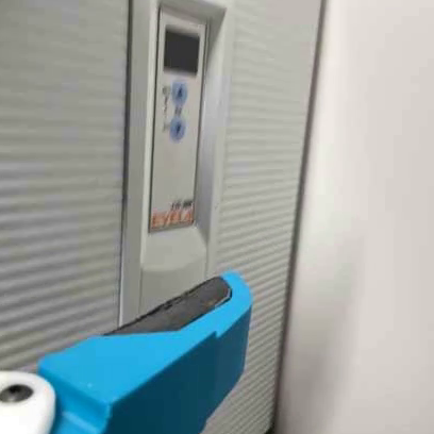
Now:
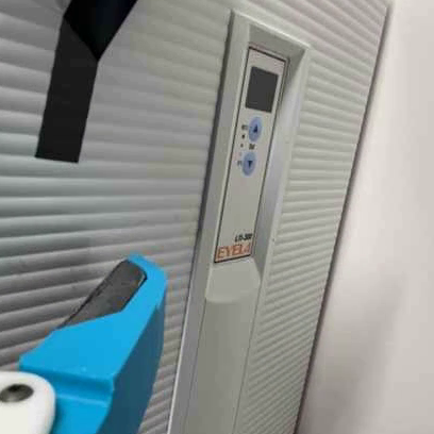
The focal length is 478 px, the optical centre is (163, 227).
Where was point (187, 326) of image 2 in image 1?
[124, 295]
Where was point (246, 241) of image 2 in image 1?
[185, 209]
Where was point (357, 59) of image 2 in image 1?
[293, 17]
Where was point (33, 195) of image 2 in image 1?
out of view
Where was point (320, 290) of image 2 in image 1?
[285, 258]
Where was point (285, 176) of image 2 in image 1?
[222, 141]
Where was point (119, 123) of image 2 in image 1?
[9, 87]
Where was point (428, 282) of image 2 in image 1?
[388, 241]
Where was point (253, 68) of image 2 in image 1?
[168, 29]
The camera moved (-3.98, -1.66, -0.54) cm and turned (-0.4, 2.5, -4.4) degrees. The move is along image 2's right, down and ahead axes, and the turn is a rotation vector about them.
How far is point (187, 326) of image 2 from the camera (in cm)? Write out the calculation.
Match in image 1: (124, 295)
Lens distortion: small
Corrected for the turn = (124, 295) rotated by (0.4, -2.5, 4.4) degrees = (98, 288)
Shift in x = 98 − 187 = -89 px
Pixels from centre = 98 − 163 = -65 px
Depth = (focal length × move right − pixels from centre × move ahead) / shift = (478 × (-3.98) − (-65) × (-0.54)) / (-89) = (-1902.44 − 35.1) / (-89) = -1937.54 / (-89) = 21.8 cm
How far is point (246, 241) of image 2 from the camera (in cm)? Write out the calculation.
Match in image 1: (185, 209)
Lens distortion: small
Corrected for the turn = (185, 209) rotated by (0.4, -2.5, 4.4) degrees = (166, 207)
Shift in x = 166 − 246 = -80 px
Pixels from centre = 166 − 163 = 3 px
Depth = (focal length × move right − pixels from centre × move ahead) / shift = (478 × (-3.98) − 3 × (-0.54)) / (-80) = (-1902.44 − (-1.62)) / (-80) = -1900.82 / (-80) = 23.8 cm
